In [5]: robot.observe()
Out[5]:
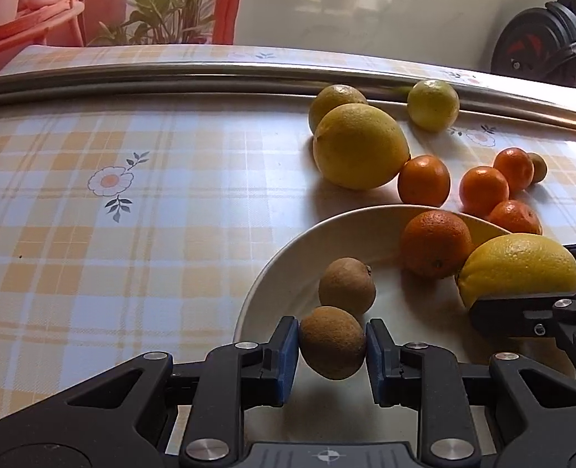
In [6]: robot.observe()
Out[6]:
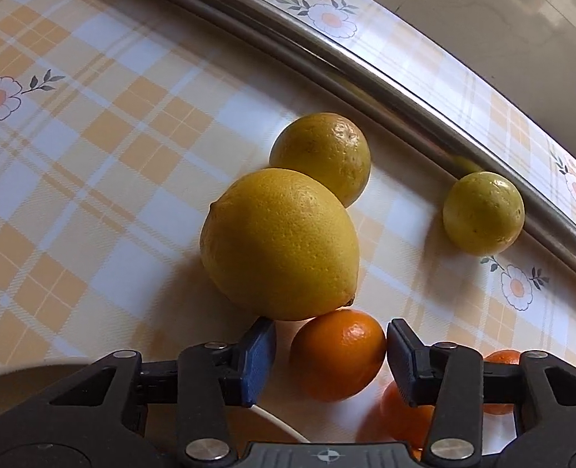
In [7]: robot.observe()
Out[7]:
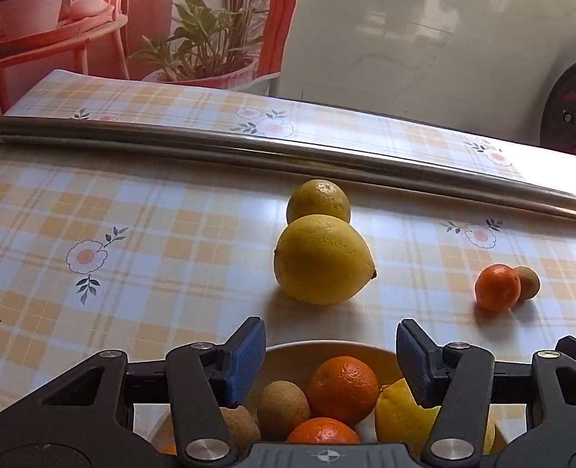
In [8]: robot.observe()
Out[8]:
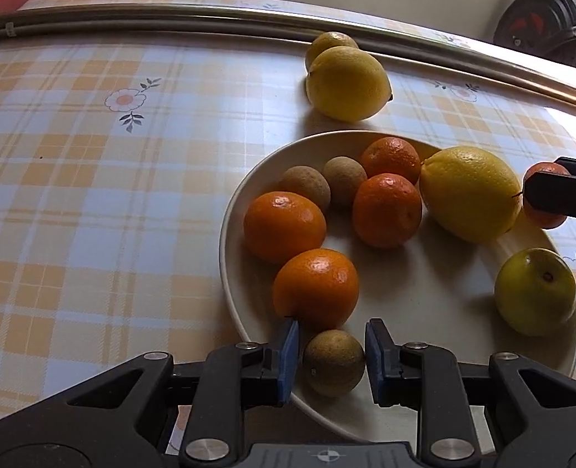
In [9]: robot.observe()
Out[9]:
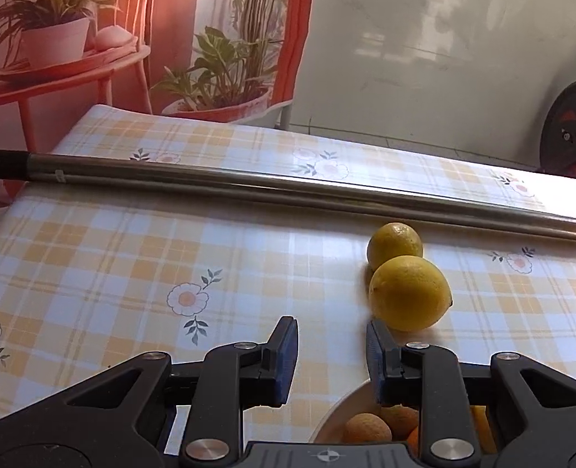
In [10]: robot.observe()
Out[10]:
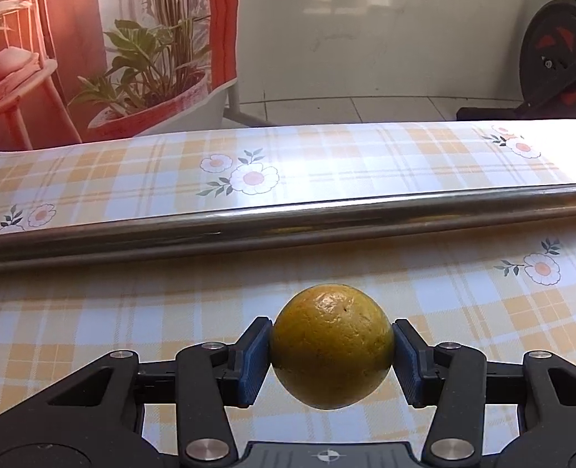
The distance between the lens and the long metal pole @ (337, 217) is 261 millimeters.
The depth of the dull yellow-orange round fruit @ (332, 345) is 122 millimeters.
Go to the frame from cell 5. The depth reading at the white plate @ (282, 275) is 186 millimeters.
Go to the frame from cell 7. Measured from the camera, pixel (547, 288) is 304 millimeters away.
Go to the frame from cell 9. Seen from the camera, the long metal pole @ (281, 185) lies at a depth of 385 millimeters.
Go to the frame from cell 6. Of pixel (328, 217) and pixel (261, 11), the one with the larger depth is pixel (261, 11).
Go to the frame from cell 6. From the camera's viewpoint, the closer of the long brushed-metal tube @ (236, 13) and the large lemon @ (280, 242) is the large lemon.
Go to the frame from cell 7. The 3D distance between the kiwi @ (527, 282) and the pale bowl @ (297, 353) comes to 191 millimeters.
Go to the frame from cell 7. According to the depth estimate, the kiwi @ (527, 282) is 279 millimeters from the camera.
